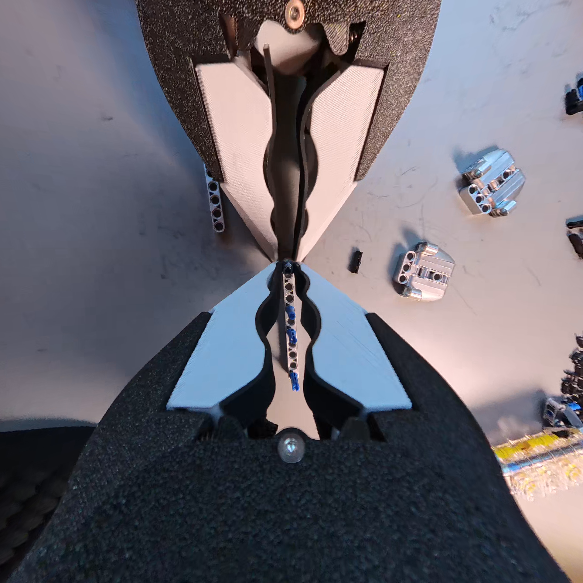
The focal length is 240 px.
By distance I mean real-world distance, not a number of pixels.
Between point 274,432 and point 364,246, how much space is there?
15.3cm

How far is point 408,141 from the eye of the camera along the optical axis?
0.17m

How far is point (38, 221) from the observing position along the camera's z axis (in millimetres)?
153

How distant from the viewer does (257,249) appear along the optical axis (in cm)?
16.7

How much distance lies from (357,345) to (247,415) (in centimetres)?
4.1

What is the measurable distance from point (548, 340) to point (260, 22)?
275 mm

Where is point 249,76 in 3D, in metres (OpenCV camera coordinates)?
(-0.015, -0.077, 0.087)

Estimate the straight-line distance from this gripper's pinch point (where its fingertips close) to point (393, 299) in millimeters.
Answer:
83

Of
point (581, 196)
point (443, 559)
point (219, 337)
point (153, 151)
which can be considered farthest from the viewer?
point (581, 196)

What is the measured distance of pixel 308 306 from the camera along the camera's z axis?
10.2 cm

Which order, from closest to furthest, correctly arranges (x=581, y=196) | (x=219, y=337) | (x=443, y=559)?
(x=443, y=559) < (x=219, y=337) < (x=581, y=196)

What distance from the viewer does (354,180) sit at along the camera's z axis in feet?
0.38

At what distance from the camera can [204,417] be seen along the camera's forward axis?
62mm

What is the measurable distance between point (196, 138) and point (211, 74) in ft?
0.07

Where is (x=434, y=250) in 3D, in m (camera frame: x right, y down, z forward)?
(0.095, -0.027, 0.162)

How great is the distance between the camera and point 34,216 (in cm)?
15.2

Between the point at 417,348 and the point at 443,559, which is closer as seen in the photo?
the point at 443,559

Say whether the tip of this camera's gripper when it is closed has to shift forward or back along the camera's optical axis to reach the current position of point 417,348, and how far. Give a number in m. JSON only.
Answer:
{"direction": "forward", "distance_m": 0.035}

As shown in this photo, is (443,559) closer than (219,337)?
Yes

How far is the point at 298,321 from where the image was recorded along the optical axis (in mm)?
177

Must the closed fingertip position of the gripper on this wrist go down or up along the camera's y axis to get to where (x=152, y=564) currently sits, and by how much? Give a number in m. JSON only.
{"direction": "down", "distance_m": 0.057}

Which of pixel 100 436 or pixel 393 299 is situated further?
pixel 393 299

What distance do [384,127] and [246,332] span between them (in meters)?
0.10

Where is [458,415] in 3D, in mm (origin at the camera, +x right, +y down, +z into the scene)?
(42, 31, 62)

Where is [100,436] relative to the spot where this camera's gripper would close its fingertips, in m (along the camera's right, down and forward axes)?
(-0.045, 0.048, -0.095)

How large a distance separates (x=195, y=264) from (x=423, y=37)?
0.15 meters

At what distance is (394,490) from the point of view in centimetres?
4.6
